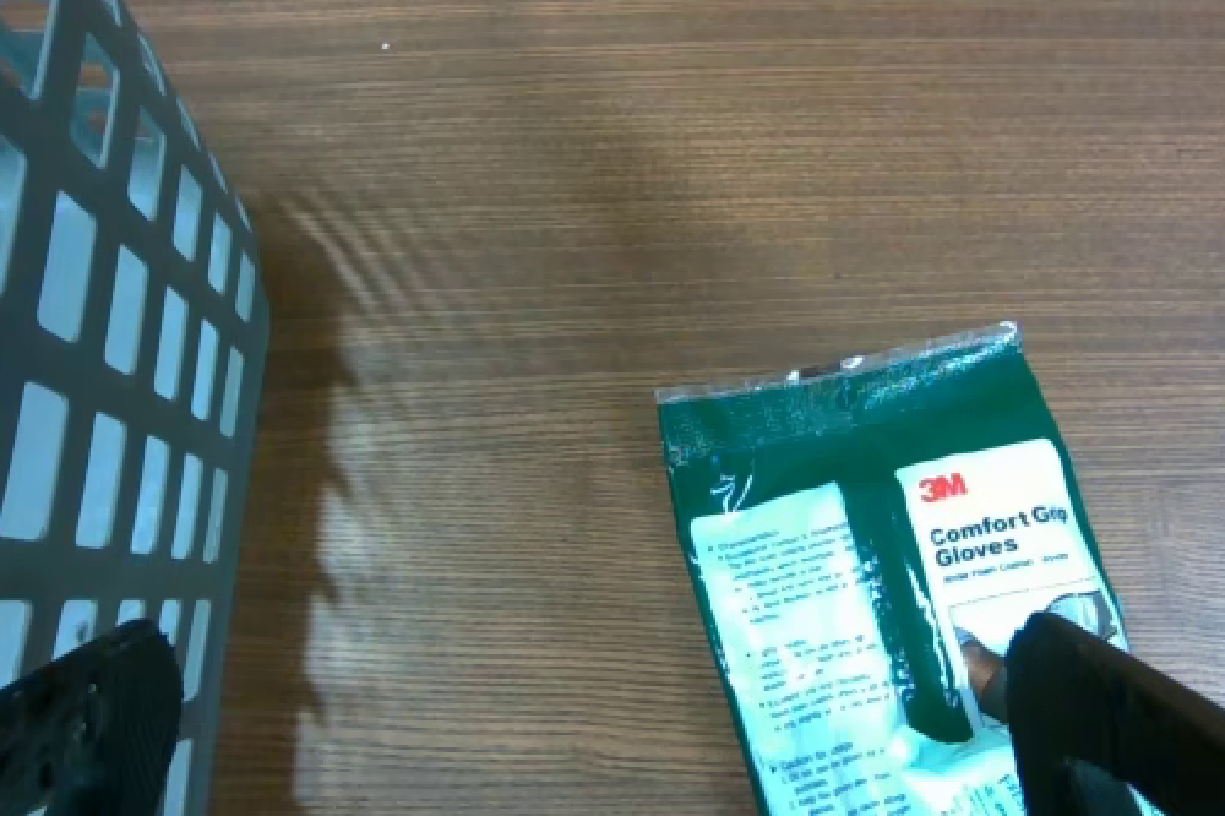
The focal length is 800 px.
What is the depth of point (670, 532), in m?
0.274
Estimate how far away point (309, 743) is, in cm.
25.6
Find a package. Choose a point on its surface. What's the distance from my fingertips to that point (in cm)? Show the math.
Where the fingertips would meet: pixel (589, 663), depth ≈ 9.5 cm
Package: pixel (883, 518), depth ≈ 26.0 cm
Ahead = object depth - fingertip depth = 26.0 - 9.5 = 16.5 cm
Right of the fingertips ≈ 9.5 cm
Down from the fingertips ≈ 1.1 cm
Straight-line distance = √(ahead² + right² + down²) = √(16.5² + 9.5² + 1.1²) = 19.1 cm
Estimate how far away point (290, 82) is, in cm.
32.4
